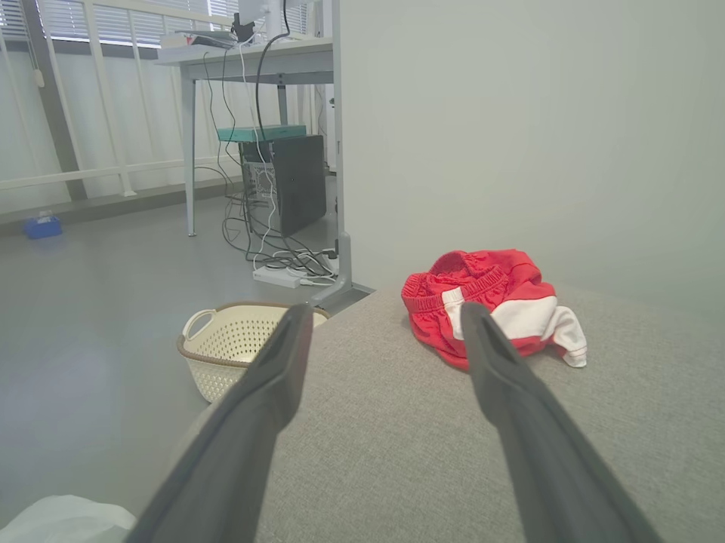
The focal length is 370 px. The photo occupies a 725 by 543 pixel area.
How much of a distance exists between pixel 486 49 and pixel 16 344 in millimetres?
1358

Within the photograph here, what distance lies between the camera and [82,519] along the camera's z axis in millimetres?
454

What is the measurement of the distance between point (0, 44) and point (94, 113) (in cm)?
44.6

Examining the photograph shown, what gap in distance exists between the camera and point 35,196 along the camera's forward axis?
6.506 ft

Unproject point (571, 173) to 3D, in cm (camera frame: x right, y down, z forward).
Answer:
(40.5, -19.1, 69.5)

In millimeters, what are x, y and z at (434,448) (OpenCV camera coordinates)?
(50, 123, 248)

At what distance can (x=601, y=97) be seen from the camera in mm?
629

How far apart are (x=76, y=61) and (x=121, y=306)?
1538 mm

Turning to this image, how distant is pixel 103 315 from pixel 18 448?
1.742 feet

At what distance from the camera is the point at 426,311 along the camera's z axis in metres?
0.372

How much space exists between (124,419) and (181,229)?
1386mm

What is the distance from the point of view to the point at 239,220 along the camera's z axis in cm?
205.9

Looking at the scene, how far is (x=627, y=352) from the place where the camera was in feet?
1.067

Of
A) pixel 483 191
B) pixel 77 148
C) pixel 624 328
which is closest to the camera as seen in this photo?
pixel 624 328

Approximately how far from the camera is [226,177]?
241.5 cm

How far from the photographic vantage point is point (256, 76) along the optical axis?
1.218 m

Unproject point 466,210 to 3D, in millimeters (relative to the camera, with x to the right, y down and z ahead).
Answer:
(243, -142, 862)

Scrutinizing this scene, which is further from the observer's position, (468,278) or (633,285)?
(633,285)

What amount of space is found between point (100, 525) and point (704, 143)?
1.023m

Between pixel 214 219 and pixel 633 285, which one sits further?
pixel 214 219

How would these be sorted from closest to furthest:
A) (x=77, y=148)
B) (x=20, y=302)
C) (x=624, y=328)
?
(x=624, y=328) → (x=20, y=302) → (x=77, y=148)

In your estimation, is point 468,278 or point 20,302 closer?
point 468,278

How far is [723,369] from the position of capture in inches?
11.62
